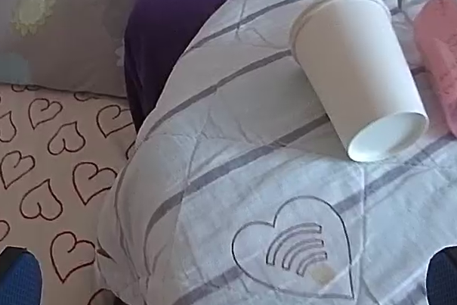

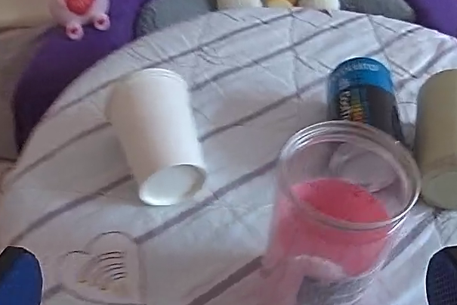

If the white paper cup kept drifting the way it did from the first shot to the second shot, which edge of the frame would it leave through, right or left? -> left
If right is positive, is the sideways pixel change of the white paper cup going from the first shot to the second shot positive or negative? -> negative
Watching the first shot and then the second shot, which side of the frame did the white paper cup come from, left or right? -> right
